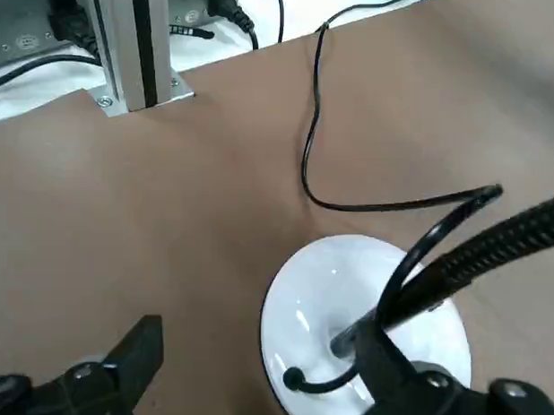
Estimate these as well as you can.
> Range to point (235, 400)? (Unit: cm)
19.2
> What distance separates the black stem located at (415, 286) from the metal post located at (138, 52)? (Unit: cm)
23.6
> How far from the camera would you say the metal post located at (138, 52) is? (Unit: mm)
245
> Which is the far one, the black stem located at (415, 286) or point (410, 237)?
point (410, 237)
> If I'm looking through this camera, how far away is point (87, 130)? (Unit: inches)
10.5
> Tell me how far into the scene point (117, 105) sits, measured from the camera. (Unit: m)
0.283
